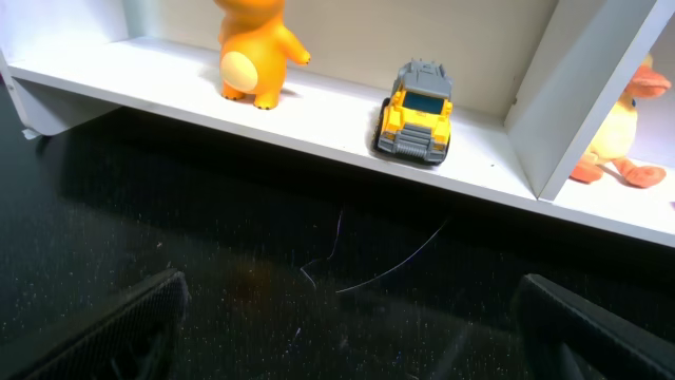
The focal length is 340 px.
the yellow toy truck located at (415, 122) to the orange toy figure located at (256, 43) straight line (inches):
6
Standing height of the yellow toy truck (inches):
3
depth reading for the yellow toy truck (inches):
11
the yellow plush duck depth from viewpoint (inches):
13
